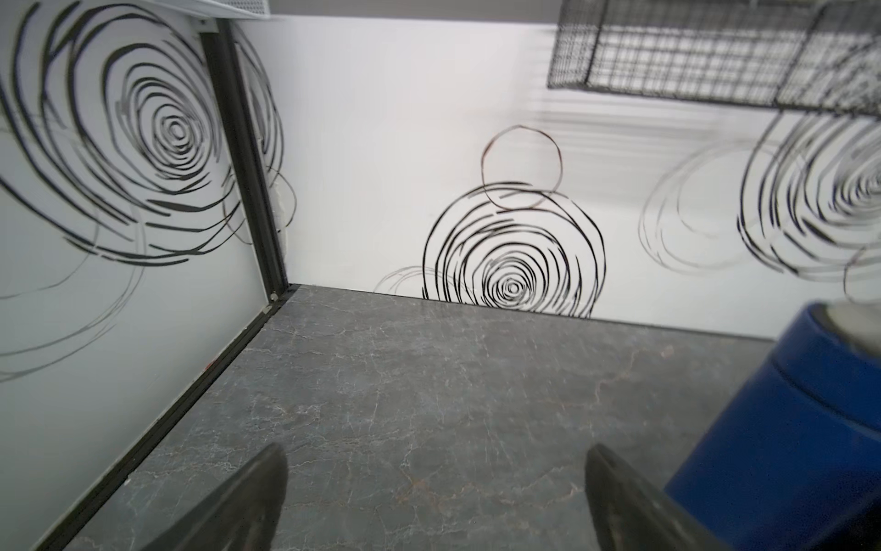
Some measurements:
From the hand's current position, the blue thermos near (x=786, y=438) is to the right.
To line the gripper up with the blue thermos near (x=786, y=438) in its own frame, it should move 18.2 centimeters to the right and 5.4 centimeters down.
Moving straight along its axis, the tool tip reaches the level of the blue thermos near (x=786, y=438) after 4.5 centimeters.
